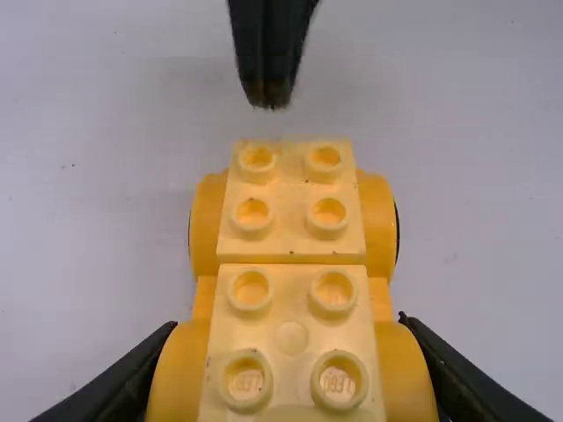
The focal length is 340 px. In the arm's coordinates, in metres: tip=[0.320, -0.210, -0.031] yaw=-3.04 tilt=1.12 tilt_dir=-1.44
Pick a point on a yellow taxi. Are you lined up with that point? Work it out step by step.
Yellow taxi: pixel (294, 300)
Going straight down, the gripper lands at: (290, 338)
Offset right in the image ≈ 0.003 m
Offset up in the image ≈ -0.003 m
Image right, in the arm's axes = (cos(yaw), sin(yaw)) = (cos(-3.04), sin(-3.04)) = (-0.995, -0.101)
Image up, in the arm's axes = (-sin(yaw), cos(yaw)) = (0.101, -0.995)
Move = offset right * image right + offset up * image up = 0.003 * (-0.995, -0.101) + (-0.003) * (0.101, -0.995) = (-0.003, 0.003) m
New position = tip + move = (0.320, -0.210) + (-0.003, 0.003) = (0.317, -0.207) m
Distance to move = sqrt((-0.003)^2 + 0.003^2) = 0.004 m
Lined up (within 0.02 m)? 0.004 < 0.02, so yes
